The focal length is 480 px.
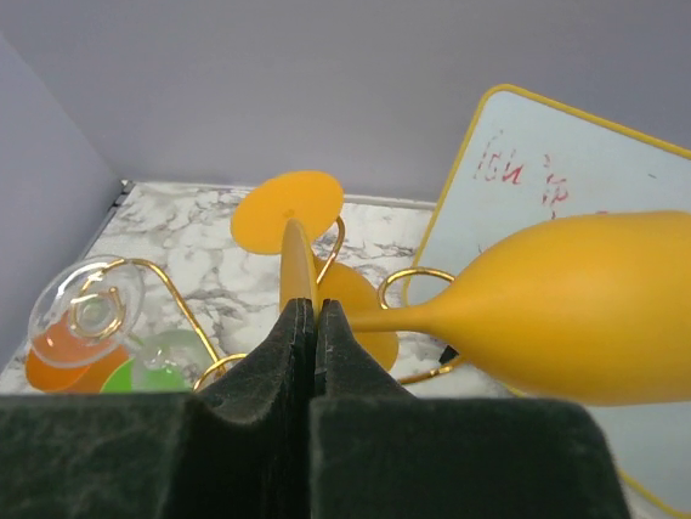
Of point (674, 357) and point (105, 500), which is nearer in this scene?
point (105, 500)

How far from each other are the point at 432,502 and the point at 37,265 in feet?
2.901

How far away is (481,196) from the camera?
19.70 inches

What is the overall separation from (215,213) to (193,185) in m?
0.091

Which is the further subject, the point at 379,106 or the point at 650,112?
the point at 379,106

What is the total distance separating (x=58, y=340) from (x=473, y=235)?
397 millimetres

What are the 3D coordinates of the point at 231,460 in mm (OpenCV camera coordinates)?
(-11, 19, 45)

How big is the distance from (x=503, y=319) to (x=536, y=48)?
1.347 feet

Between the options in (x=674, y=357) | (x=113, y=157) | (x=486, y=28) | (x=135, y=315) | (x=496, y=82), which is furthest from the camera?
(x=113, y=157)

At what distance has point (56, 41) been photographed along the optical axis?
2.127 feet

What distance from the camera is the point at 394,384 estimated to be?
3.28 inches

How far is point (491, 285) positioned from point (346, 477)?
15.9 cm

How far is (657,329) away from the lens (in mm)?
166

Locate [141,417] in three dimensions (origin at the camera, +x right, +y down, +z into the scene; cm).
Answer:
(-1.4, 1.1, 3.2)

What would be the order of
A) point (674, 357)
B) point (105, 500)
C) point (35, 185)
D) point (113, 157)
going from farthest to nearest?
1. point (113, 157)
2. point (35, 185)
3. point (674, 357)
4. point (105, 500)

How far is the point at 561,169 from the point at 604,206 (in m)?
0.050

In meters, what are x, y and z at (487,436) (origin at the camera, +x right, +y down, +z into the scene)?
(0.009, 0.012, 0.031)

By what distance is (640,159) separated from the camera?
0.398m

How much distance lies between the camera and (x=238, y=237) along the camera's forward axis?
29.2 centimetres

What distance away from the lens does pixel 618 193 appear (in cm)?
41.3

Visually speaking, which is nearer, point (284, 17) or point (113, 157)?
point (284, 17)

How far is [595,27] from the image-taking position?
17.69 inches

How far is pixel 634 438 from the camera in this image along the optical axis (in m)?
0.434
